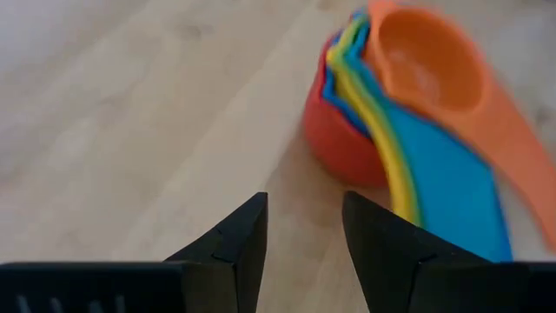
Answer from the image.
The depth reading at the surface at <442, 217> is 105 millimeters.
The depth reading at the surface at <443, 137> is 114 millimeters.
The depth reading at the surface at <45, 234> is 132 millimeters.
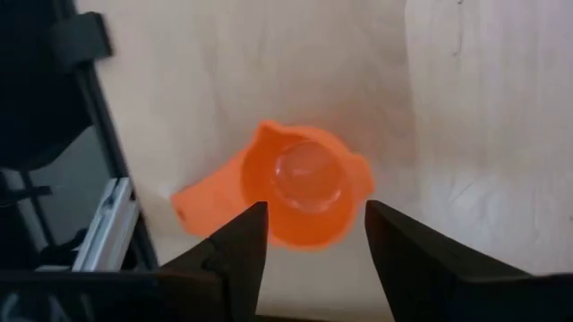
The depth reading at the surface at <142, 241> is 217 millimeters.
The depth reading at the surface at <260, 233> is 87 millimeters.
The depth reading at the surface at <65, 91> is 201 millimeters.
